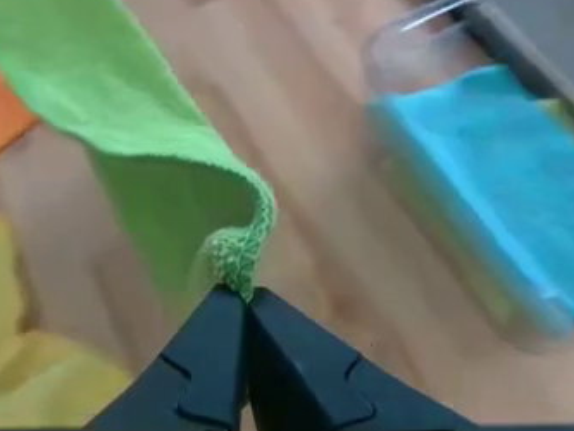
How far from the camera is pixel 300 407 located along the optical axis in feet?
0.246

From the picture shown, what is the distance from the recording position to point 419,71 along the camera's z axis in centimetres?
53.9

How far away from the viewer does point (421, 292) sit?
1.465 feet

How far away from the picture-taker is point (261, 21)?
0.561 meters

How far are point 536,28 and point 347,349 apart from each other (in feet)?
1.820

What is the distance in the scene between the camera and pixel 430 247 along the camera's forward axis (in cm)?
46.2

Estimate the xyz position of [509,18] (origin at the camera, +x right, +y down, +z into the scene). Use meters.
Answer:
(0.204, -0.184, 0.556)

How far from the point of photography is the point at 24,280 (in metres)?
0.433

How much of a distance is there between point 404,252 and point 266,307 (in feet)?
1.236

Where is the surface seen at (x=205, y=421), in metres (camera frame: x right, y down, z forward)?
(-0.009, 0.022, 0.059)

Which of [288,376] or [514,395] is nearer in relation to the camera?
[288,376]

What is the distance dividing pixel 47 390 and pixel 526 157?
405 millimetres

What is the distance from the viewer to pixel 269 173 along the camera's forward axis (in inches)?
19.15

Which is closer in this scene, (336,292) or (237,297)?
(237,297)

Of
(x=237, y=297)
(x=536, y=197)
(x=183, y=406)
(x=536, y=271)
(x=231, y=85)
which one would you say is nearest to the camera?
(x=183, y=406)

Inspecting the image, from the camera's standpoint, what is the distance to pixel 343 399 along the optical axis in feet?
0.220

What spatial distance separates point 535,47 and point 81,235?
43.5 centimetres

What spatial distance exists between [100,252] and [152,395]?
408 mm

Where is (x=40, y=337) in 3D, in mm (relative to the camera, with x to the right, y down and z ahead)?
(-192, 95, 413)

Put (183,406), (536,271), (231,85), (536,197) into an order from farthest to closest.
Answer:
(231,85)
(536,197)
(536,271)
(183,406)

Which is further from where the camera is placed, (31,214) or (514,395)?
(31,214)

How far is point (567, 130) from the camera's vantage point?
1.572ft

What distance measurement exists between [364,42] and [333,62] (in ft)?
0.129
